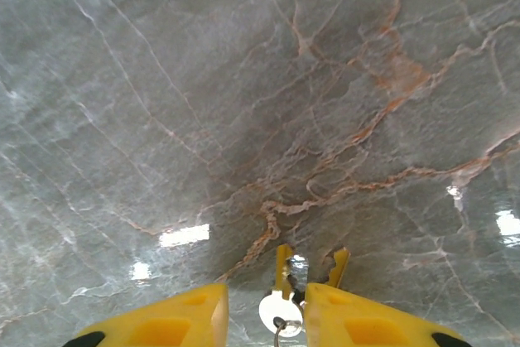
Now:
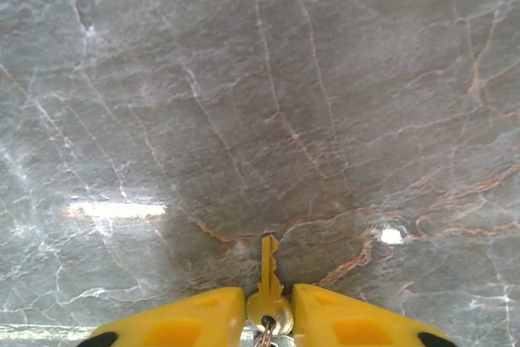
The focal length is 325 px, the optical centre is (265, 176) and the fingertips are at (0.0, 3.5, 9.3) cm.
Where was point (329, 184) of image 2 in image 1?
[214, 168]
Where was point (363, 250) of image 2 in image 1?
[269, 223]
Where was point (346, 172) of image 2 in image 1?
[223, 154]
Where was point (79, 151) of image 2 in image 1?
[36, 181]
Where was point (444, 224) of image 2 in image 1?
[335, 185]
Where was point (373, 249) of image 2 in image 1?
[278, 221]
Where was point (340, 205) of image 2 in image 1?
[231, 185]
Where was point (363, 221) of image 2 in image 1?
[257, 196]
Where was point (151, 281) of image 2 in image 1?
[114, 277]
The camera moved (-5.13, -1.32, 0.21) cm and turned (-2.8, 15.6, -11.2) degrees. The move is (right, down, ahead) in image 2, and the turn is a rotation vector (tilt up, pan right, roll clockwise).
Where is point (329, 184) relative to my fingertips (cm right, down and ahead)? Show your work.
Same point in image 1: (214, 168)
Lens distortion: small
With the camera's turn undone = (214, 168) rotated by (2.8, -15.6, 11.2) degrees = (122, 131)
Shift in x = 122 − 329 = -207 px
Pixels from centre = 122 − 265 = -143 px
Depth = (focal length × move right − pixels from centre × move ahead) / shift = (325 × (-5.13) − (-143) × 0.21) / (-207) = (-1667.25 − (-30.03)) / (-207) = -1637.22 / (-207) = 7.9 cm
Right of the camera = (x − centre x) × depth / focal length = (329 − 265) × 7.9 / 325 = 1.6 cm
Down from the camera = (y − centre y) × depth / focal length = (184 − 176) × 7.9 / 325 = 0.2 cm
Offset = (right, down, depth) − fingertips = (1.6, 0.2, 7.9) − (0.0, 3.5, 9.3) = (1.6, -3.3, -1.4) cm
Is that point where the fingertips would close? no
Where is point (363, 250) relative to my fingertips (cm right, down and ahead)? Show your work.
Same point in image 1: (269, 223)
Lens distortion: small
With the camera's turn undone = (269, 223) rotated by (2.8, -15.6, 11.2) degrees = (171, 199)
Shift in x = 171 − 363 = -192 px
Pixels from centre = 171 − 265 = -94 px
Depth = (focal length × move right − pixels from centre × move ahead) / shift = (325 × (-5.13) − (-94) × 0.21) / (-192) = (-1667.25 − (-19.74)) / (-192) = -1647.51 / (-192) = 8.6 cm
Right of the camera = (x − centre x) × depth / focal length = (363 − 265) × 8.6 / 325 = 2.6 cm
Down from the camera = (y − centre y) × depth / focal length = (250 − 176) × 8.6 / 325 = 2.0 cm
Offset = (right, down, depth) − fingertips = (2.6, 2.0, 8.6) − (0.0, 3.5, 9.3) = (2.6, -1.5, -0.7) cm
Is that point where the fingertips would close? maybe
